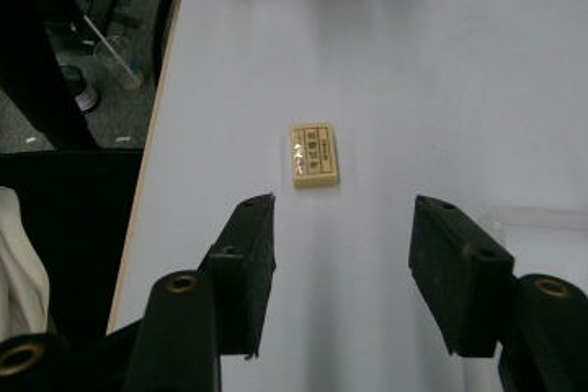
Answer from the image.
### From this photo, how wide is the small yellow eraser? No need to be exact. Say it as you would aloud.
two centimetres

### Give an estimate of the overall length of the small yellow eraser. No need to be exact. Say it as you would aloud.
three centimetres

